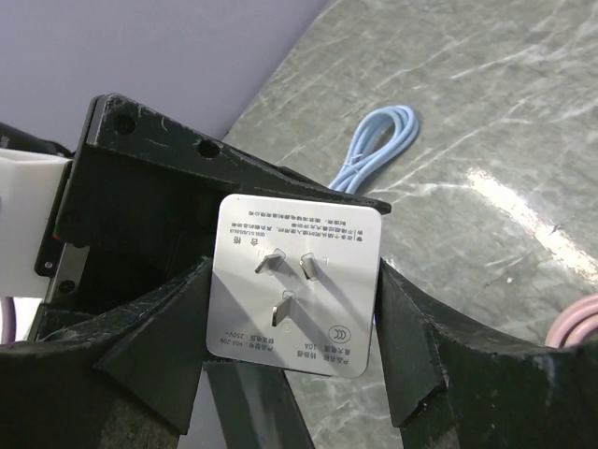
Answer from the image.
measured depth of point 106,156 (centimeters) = 15
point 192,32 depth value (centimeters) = 60
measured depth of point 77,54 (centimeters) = 55
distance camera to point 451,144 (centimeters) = 38
